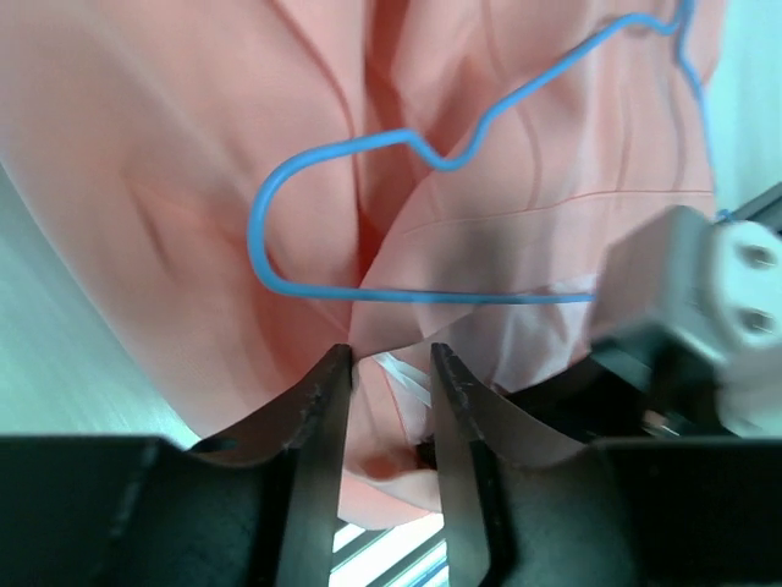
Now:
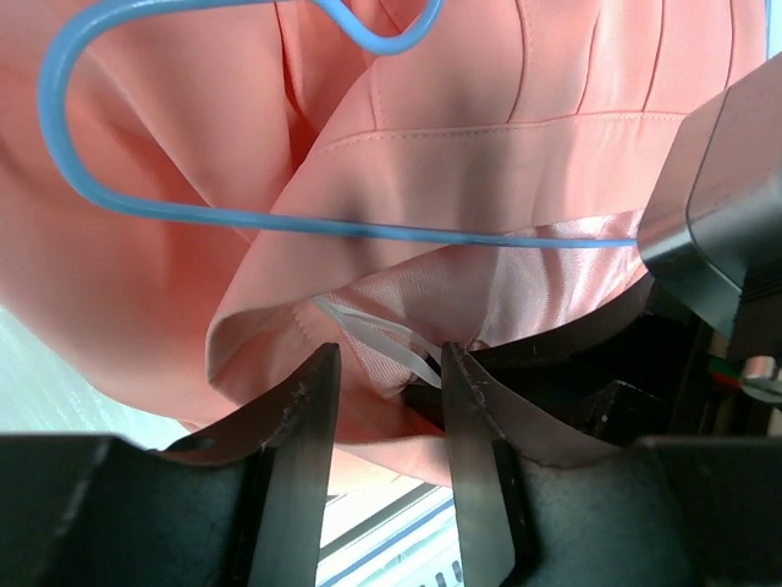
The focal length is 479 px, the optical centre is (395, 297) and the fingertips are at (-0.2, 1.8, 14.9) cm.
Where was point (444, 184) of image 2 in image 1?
[481, 258]
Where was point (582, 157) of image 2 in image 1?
[574, 231]
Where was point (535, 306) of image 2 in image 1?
[542, 356]
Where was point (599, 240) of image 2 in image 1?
[590, 294]
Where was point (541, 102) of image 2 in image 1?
[548, 193]
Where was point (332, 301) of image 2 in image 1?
[391, 357]
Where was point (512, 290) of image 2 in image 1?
[524, 343]
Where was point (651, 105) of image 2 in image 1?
[624, 187]
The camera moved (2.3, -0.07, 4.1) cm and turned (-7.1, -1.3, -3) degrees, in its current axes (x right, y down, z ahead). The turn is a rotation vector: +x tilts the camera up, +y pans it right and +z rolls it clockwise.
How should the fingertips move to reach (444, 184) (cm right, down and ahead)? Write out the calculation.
Same point in image 1: (481, 258)
Lens distortion: small
With the camera's turn undone = (481, 258) rotated by (7.1, 1.3, 3) degrees = (497, 202)
Shift in x = 497 - 444 = 53 px
Pixels from centre = 497 - 395 = 102 px
Depth = (focal length · move right - pixels from centre · move ahead) / shift = (479 · 2.3 - 102 · 4.1) / 53 = (1101.7 - 418.2) / 53 = 683.5 / 53 = 12.9 cm
Right of the camera = (x - centre x) · depth / focal length = (444 - 395) · 12.9 / 479 = 1.3 cm
Down from the camera = (y - centre y) · depth / focal length = (184 - 297) · 12.9 / 479 = -3.0 cm
From the fingertips = (right, down, depth) - fingertips = (1.3, -3.0, 12.9) - (-0.2, 1.8, 14.9) = (1.5, -4.8, -2.0) cm
If I closed now, would that point be between the fingertips? no
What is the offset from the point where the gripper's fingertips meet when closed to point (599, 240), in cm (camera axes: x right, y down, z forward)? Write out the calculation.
Same point in image 1: (590, 294)
Lens distortion: small
With the camera's turn undone = (590, 294) rotated by (7.1, 1.3, 3) degrees = (606, 245)
Shift in x = 606 - 599 = 7 px, too small to triangulate
Depth ≈ 21.1 cm
Right of the camera = (x - centre x) · depth / focal length = (599 - 395) · 21.1 / 479 = 9.0 cm
Down from the camera = (y - centre y) · depth / focal length = (240 - 297) · 21.1 / 479 = -2.5 cm
From the fingertips = (right, down, depth) - fingertips = (9.0, -2.5, 21.1) - (-0.2, 1.8, 14.9) = (9.2, -4.3, 6.2) cm
If I closed now, would that point be between the fingertips? no
